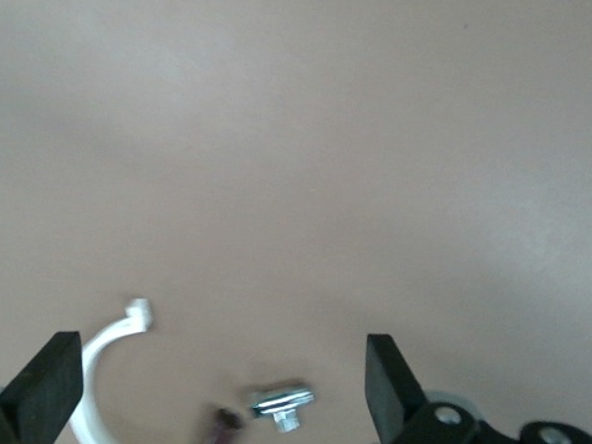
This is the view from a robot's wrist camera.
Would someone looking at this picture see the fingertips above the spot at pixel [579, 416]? Yes
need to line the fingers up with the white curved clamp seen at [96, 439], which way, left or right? Left
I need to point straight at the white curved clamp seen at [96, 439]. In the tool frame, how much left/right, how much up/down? Left by 0.150 m, down by 0.230 m
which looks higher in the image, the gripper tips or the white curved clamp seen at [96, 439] The gripper tips
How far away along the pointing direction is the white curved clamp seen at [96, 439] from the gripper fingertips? About 0.301 m
